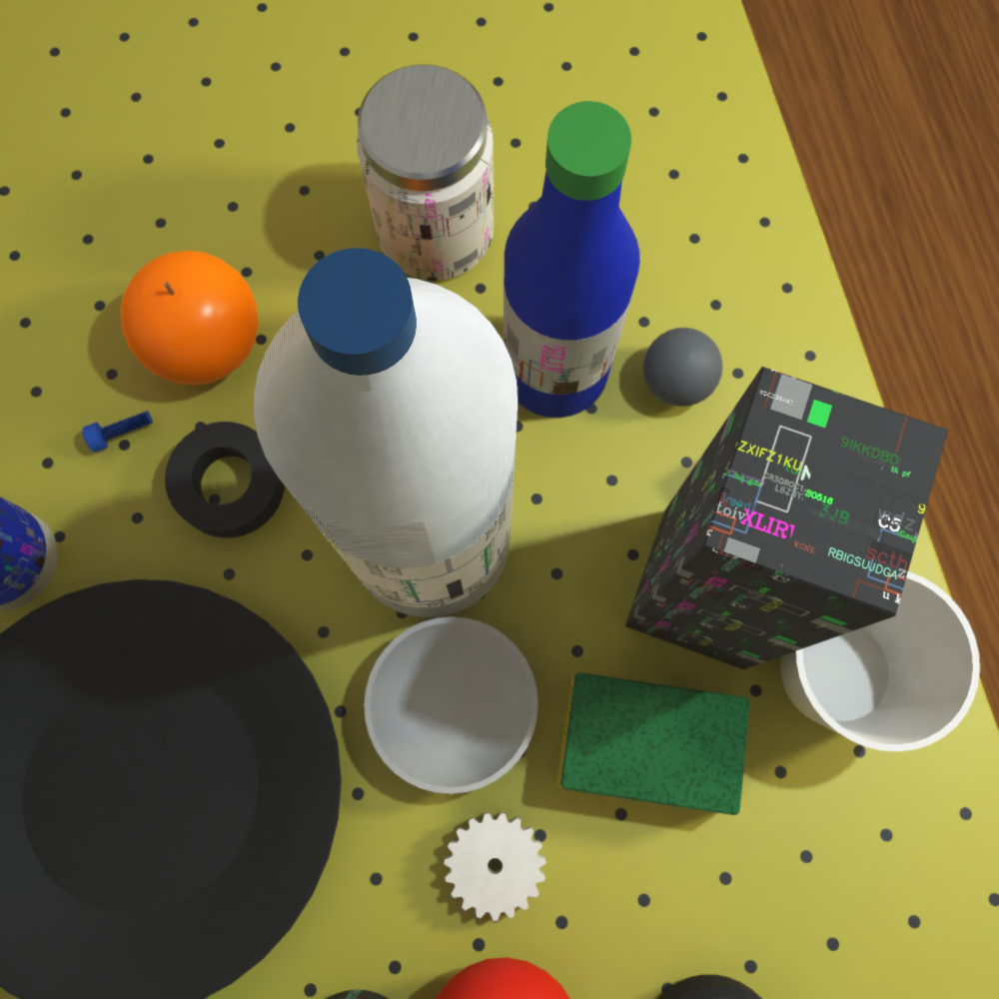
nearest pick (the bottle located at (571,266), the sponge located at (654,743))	The bottle.
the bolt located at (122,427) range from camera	58.6 cm.
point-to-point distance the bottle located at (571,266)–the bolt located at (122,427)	28.5 cm.
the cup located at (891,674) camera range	55.9 cm.
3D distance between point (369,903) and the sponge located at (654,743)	16.6 cm.
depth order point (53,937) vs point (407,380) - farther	Point (53,937).
